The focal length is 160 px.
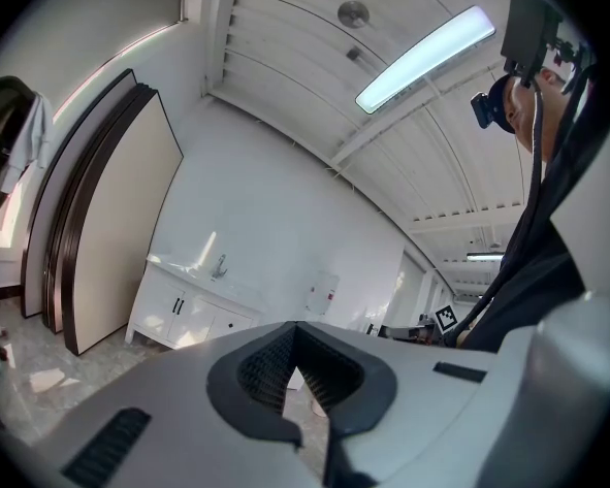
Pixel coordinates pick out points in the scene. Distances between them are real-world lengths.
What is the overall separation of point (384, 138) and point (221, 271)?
2463mm

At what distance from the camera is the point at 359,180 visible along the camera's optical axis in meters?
2.309

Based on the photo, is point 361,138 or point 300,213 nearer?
point 361,138

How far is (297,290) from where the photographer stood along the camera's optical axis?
6.335 ft

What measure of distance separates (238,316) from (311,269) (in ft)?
3.639

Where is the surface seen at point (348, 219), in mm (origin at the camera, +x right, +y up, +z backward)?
(681, 390, -2392)

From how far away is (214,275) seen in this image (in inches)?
57.50

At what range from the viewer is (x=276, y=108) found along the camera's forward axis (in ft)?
5.605

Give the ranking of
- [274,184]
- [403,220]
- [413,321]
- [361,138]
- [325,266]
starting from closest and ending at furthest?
[361,138] → [274,184] → [325,266] → [403,220] → [413,321]

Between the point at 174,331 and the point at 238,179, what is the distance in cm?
170.3

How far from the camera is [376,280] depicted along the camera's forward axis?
2.602m

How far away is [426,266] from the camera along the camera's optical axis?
144.56 inches

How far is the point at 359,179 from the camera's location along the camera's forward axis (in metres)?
2.310

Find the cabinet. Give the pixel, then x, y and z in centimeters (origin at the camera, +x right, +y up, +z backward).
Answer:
(187, 314), at (-92.6, -55.6, -97.7)

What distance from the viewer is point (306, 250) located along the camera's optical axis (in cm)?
202.3

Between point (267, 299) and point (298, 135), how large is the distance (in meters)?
2.174

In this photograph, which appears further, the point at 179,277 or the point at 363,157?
the point at 363,157

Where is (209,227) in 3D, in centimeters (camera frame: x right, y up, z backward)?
(-104.2, 18.6, -151.8)
